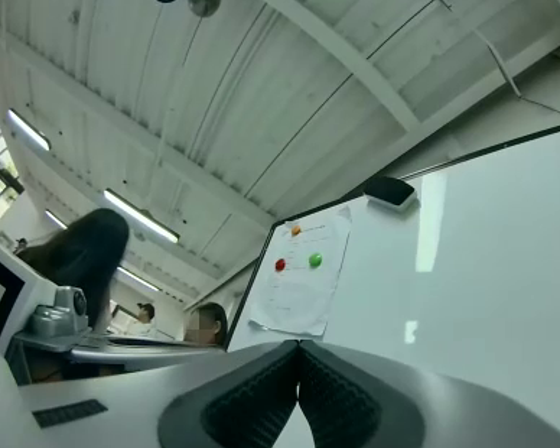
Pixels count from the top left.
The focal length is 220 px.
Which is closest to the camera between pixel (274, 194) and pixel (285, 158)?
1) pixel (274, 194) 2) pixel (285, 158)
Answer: 2
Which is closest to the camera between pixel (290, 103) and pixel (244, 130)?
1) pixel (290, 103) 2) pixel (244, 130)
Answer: 1
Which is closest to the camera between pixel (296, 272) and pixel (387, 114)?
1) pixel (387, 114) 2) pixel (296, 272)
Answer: 2
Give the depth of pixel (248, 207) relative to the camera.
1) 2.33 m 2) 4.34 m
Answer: 1
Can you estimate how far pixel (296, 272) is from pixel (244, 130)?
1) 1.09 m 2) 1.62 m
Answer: 2
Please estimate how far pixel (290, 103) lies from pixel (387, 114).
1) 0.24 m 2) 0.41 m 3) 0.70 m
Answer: 3
